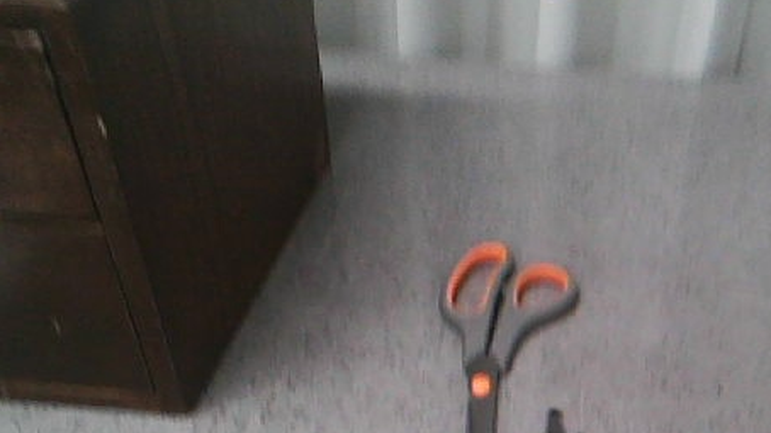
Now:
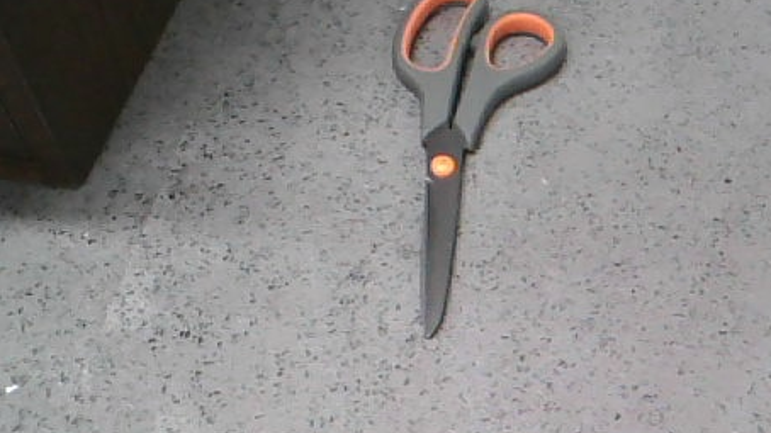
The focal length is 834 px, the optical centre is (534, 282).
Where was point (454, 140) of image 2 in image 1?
[490, 365]
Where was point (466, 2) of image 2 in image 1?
[497, 259]
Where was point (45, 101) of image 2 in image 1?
[176, 345]
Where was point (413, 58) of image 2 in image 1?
[456, 303]
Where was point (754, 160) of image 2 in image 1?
[741, 372]
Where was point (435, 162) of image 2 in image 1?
[475, 382]
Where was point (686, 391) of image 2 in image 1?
out of view
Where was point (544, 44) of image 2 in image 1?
[561, 288]
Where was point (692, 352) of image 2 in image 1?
out of view
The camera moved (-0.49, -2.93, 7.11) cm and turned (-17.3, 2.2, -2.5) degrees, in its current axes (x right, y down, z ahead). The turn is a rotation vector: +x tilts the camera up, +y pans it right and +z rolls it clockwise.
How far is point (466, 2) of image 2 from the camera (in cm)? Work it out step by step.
In image 1: (497, 259)
Lens distortion: small
With the camera's turn undone = (497, 259) rotated by (17.3, -2.2, 2.5) degrees = (468, -6)
Shift in y = -6 − 2 = -8 px, too small to triangulate
Depth ≈ 41.7 cm
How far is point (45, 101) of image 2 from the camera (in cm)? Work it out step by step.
In image 1: (176, 345)
Lens distortion: small
With the camera's turn undone = (176, 345) rotated by (17.3, -2.2, 2.5) degrees = (130, 71)
Shift in x = 130 − 45 = 85 px
Pixels from centre = 130 − 534 = -404 px
Depth = (focal length × move right − pixels from centre × move ahead) / shift = (834 × (-0.49) − (-404) × 7.11) / 85 = (-408.66 − (-2872.44)) / 85 = 2463.78 / 85 = 29.0 cm
